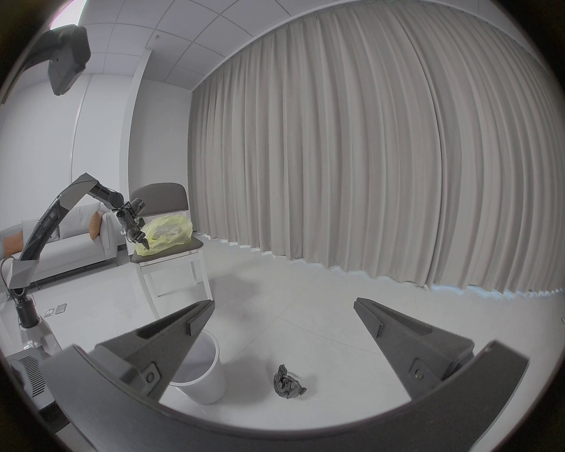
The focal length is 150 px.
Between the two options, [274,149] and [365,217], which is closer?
[365,217]

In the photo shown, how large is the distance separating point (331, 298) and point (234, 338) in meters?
0.66

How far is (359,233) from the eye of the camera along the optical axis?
1146 millimetres

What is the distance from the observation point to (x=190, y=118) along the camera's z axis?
2358mm

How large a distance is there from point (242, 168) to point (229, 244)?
3.600ft

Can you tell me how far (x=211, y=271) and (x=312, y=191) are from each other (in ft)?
3.92

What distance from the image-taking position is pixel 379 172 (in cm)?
95.5

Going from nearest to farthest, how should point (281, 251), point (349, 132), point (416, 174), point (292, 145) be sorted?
point (416, 174)
point (349, 132)
point (292, 145)
point (281, 251)

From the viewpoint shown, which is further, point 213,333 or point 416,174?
point 416,174

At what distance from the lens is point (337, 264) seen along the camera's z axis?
132.4cm

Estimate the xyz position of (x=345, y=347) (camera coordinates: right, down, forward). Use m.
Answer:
(0.299, 0.570, 0.570)

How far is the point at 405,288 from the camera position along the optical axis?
2.999ft

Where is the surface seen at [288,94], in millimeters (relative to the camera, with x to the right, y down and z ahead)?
(58, -1286, 1199)

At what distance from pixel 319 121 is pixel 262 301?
1487mm

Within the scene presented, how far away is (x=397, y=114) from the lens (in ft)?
2.57

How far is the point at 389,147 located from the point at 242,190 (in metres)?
1.60

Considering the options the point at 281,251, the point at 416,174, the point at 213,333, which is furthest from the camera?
the point at 281,251

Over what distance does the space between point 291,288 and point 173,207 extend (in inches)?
40.32

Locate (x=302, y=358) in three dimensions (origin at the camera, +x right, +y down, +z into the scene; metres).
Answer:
(0.092, 0.582, 0.543)

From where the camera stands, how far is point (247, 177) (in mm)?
1707

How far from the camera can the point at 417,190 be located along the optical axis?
0.82 metres

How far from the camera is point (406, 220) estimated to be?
909 mm

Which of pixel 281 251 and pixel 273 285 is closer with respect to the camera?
pixel 273 285
